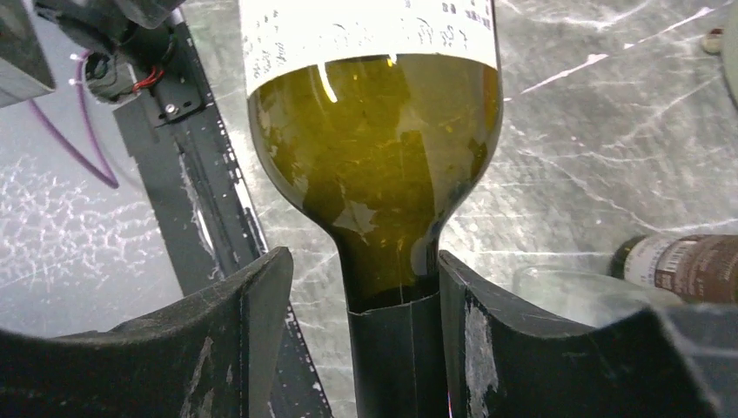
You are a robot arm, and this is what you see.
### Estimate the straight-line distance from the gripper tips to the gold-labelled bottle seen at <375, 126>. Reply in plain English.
The straight-line distance between the gripper tips and the gold-labelled bottle seen at <375, 126> is 64 mm.

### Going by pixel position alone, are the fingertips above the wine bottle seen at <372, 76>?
Nope.

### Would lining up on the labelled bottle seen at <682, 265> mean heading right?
Yep

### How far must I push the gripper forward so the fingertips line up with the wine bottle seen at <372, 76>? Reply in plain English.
The remaining forward travel before the fingers are even with the wine bottle seen at <372, 76> is 6 mm.

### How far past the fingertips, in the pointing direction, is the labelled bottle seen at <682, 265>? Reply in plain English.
The labelled bottle seen at <682, 265> lies ahead of the gripper tips, along the gripper axis, by 69 mm.

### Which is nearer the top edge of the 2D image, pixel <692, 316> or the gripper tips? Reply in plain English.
The gripper tips are closer to the top edge than pixel <692, 316>.

